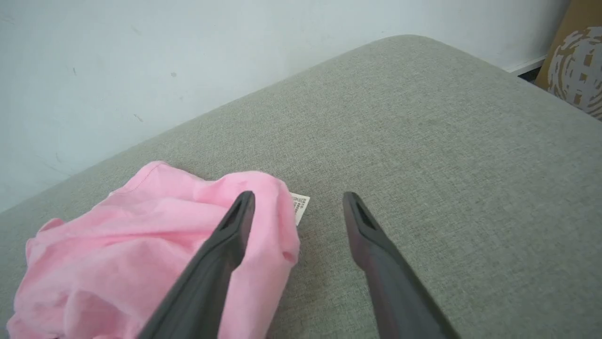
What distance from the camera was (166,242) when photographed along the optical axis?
170mm

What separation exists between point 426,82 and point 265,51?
317 mm

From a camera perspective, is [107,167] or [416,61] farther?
[107,167]

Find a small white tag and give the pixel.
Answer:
(299, 205)

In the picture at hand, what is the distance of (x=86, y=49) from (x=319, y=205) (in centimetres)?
49.1

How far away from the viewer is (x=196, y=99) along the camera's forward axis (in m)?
0.50

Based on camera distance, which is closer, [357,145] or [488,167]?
[488,167]

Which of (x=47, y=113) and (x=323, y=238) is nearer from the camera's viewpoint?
(x=323, y=238)

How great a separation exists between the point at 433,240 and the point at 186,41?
0.48 m

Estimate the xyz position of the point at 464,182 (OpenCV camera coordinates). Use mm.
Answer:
(127, 11, 177)

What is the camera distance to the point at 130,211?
0.21 meters

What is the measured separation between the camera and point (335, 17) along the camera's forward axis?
1.466 feet

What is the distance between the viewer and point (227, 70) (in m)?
0.47

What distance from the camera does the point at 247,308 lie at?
13.2 cm

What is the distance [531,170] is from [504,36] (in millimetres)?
623

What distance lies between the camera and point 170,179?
0.24 meters

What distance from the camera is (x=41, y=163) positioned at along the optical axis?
1.666ft

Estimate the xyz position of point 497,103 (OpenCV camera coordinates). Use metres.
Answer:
(0.193, -0.063, 0.220)
